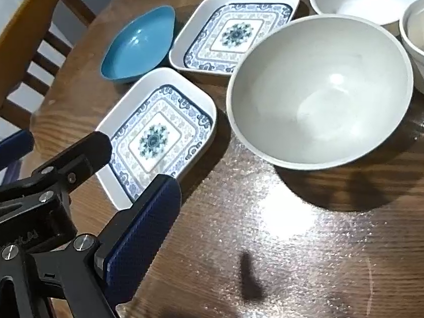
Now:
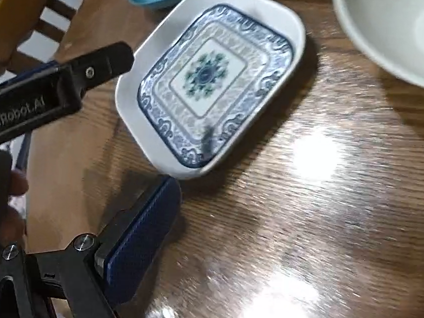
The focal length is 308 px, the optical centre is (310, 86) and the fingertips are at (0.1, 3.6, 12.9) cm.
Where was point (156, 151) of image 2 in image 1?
[117, 195]
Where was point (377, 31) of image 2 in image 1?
[263, 118]
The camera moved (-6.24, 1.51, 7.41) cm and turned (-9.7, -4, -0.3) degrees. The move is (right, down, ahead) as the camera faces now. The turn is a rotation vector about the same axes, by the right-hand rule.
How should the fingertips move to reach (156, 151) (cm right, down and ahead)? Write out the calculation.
Same point in image 1: (117, 195)
Lens distortion: too large to triangulate
Depth ~ 21.0 cm
Right of the camera ~ -11.7 cm
Down from the camera ~ 4.9 cm
From the fingertips = (right, down, depth) - fingertips = (-11.7, 4.9, 21.0) - (0.1, 3.6, 12.9) = (-11.8, 1.3, 8.1) cm
Would the fingertips close on that exact spot? no
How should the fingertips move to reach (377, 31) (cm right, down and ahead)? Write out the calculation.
Same point in image 1: (263, 118)
Lens distortion: small
Without the rotation = (263, 118) rotated by (9.7, 4, 0.3) degrees = (285, 65)
Shift in x = 285 - 377 = -92 px
Pixels from centre = 285 - 310 = -25 px
Depth = (focal length * move right - pixels from centre * move ahead) / shift = (308 * (-6.24) - (-25) * 7.41) / (-92) = (-1921.92 - (-185.25)) / (-92) = -1736.67 / (-92) = 18.9 cm
Right of the camera ~ 4.2 cm
Down from the camera ~ -3.5 cm
From the fingertips = (right, down, depth) - fingertips = (4.2, -3.5, 18.9) - (0.1, 3.6, 12.9) = (4.1, -7.1, 6.0) cm
Would the fingertips close on that exact spot? no
